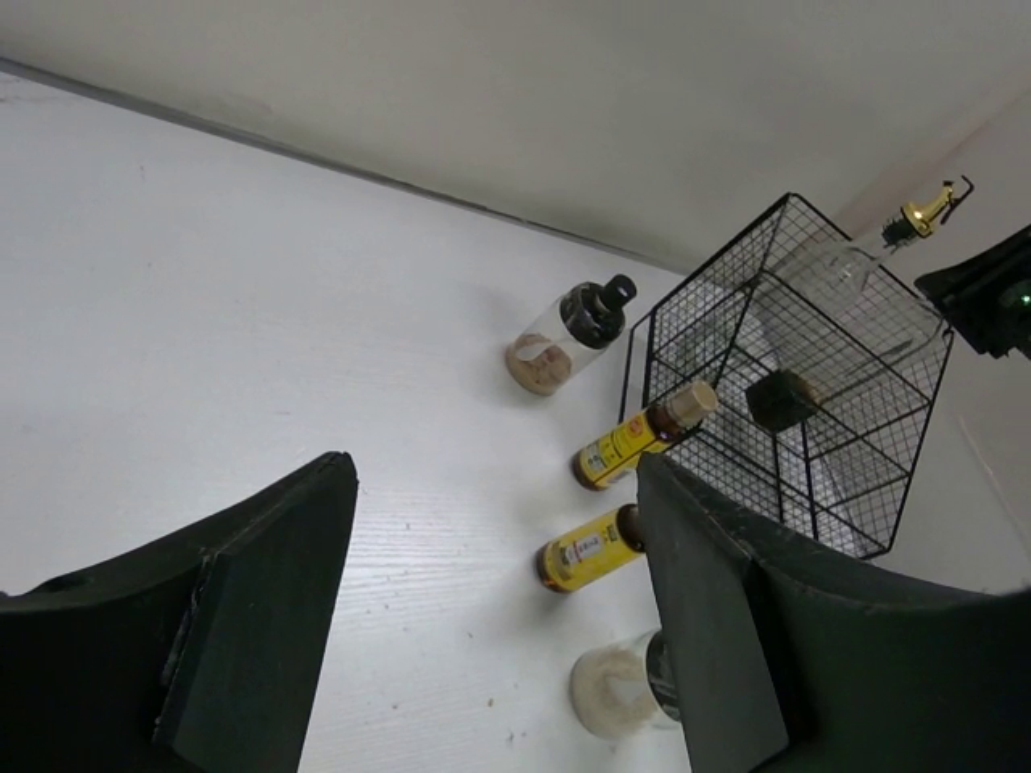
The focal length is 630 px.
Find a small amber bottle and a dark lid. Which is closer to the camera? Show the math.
Small amber bottle: at (606, 543), depth ≈ 45.3 cm
Dark lid: at (617, 293), depth ≈ 52.5 cm
Comparison: 45.3 < 52.5
Closer to the camera: small amber bottle
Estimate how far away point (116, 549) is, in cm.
36.0
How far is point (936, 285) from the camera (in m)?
0.582
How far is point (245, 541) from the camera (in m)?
0.090
